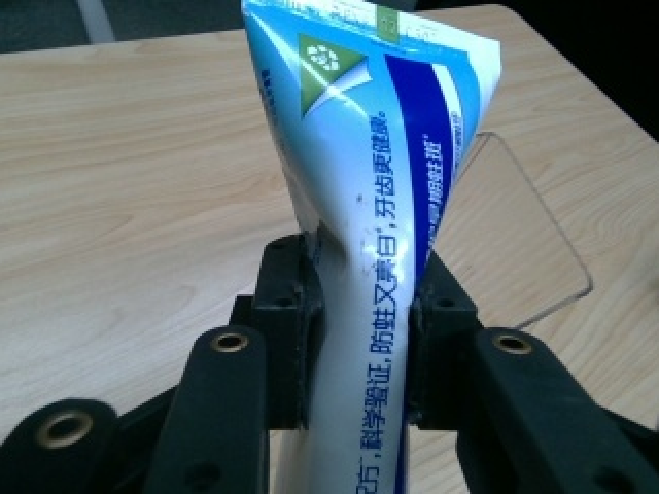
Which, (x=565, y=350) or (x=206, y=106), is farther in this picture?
(x=206, y=106)

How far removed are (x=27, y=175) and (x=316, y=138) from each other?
27.6 cm

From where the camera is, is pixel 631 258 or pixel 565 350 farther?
pixel 631 258

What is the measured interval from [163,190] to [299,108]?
0.244m

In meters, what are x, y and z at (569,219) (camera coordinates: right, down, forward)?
(0.202, -0.024, 0.390)

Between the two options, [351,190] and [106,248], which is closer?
[351,190]

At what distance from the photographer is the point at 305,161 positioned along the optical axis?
0.257ft

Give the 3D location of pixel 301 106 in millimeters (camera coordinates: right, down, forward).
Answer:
(-5, -24, 77)

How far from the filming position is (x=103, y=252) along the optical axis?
26.2 centimetres

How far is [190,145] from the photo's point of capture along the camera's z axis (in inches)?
12.71

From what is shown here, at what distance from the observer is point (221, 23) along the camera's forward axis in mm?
1409

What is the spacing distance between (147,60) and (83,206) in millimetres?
153

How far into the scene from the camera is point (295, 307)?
7.6 centimetres

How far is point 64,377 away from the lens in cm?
22.1

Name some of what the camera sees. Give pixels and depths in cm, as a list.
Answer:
- blue-and-white plastic toothpaste tube (379,194): 7.8 cm

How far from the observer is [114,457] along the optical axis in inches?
2.19

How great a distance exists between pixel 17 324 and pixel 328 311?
8.79 inches

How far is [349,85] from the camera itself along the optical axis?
0.258 ft
